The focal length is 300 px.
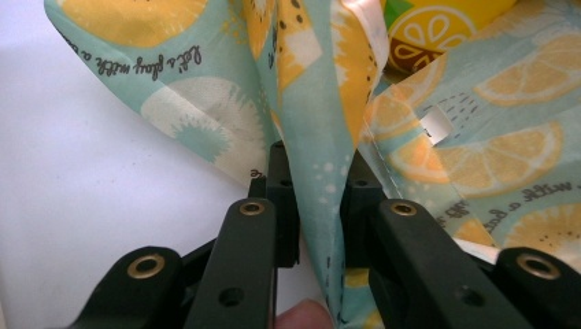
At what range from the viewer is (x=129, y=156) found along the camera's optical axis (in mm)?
119

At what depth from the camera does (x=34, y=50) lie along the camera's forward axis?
0.475ft

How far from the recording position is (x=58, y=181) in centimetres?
11.0

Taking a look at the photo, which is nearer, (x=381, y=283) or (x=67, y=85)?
(x=381, y=283)

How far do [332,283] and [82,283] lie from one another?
0.079 meters

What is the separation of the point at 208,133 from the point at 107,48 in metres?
0.039

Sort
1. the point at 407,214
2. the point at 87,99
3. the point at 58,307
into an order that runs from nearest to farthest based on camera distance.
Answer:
the point at 407,214
the point at 58,307
the point at 87,99

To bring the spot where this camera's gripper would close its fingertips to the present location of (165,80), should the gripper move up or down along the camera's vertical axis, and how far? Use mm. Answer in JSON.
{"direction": "up", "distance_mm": 29}

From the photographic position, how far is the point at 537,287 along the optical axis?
0.170 feet

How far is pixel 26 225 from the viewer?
10.1 centimetres

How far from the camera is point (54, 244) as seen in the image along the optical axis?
9.9cm

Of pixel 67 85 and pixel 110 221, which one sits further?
pixel 67 85

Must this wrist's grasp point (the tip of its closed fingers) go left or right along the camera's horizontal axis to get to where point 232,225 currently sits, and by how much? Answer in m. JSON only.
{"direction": "left", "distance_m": 0.022}

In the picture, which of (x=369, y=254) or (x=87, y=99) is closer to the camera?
(x=369, y=254)

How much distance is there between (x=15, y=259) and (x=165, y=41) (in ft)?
0.278

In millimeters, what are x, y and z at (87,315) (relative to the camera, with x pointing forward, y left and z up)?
(47, 32, -24)

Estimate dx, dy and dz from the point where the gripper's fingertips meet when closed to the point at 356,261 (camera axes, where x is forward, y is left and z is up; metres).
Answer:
(-0.031, -0.008, -0.024)

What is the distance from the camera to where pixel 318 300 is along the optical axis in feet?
0.297

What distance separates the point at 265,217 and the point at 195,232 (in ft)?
0.165

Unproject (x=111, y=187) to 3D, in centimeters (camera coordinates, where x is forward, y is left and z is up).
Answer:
(11.1, 6.7, -0.8)

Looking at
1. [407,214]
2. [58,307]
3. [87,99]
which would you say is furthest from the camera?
[87,99]

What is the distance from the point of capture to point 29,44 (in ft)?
0.482

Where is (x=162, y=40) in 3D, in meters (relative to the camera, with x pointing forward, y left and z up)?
(0.092, 0.040, 0.039)

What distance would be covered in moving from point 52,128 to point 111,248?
0.202 feet

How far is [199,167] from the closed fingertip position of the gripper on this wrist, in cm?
4.7

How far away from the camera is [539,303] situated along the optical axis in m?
0.049

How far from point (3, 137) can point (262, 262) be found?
0.422ft
